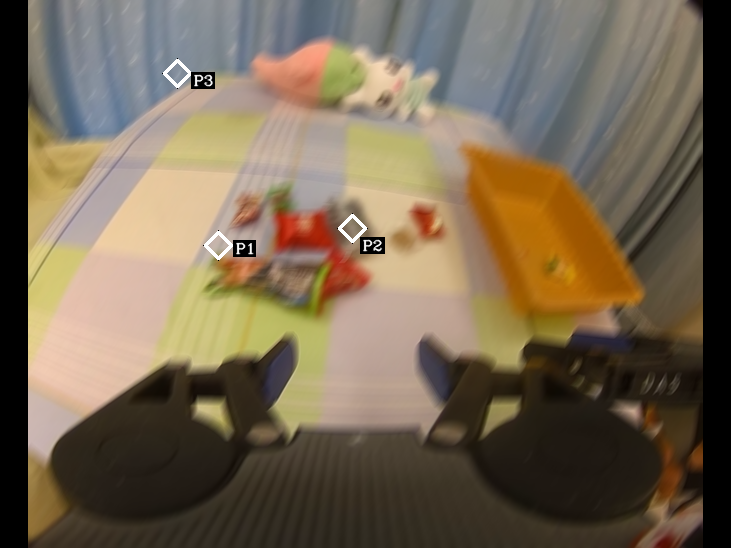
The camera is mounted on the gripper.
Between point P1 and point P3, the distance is 772 millimetres.
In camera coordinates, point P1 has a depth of 316 millimetres.
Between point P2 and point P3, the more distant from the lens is point P3.
